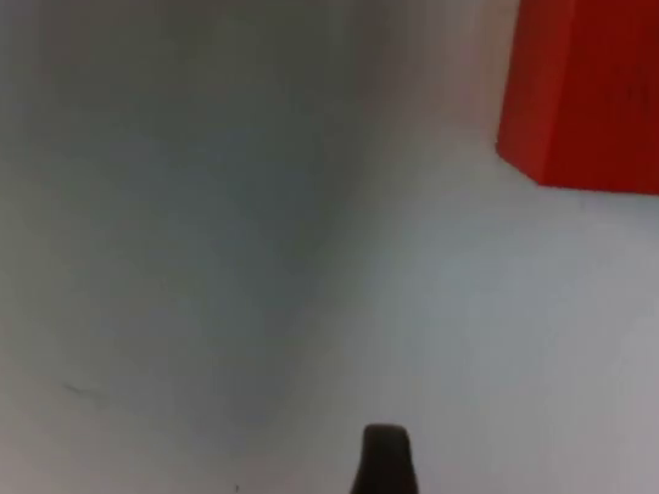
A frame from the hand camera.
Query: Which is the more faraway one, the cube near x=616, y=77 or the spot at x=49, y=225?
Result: The spot at x=49, y=225
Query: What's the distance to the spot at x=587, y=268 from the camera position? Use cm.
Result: 24.3 cm
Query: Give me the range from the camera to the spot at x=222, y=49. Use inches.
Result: 8.8 in
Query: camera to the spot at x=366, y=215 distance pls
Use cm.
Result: 23.8 cm
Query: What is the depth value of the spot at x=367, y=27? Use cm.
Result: 22.2 cm
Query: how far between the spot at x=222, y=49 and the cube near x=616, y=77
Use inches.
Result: 4.4 in
